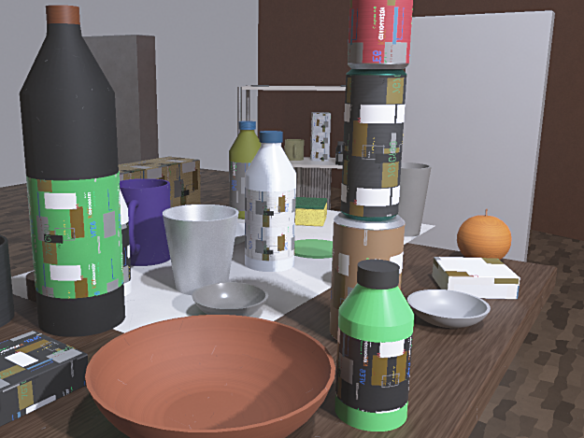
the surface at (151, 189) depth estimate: 30.8 inches
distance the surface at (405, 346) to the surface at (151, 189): 17.8 inches
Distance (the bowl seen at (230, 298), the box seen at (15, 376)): 10.6 inches
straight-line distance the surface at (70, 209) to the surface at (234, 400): 9.2 inches
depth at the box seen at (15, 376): 17.6 inches
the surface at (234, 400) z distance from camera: 18.6 inches
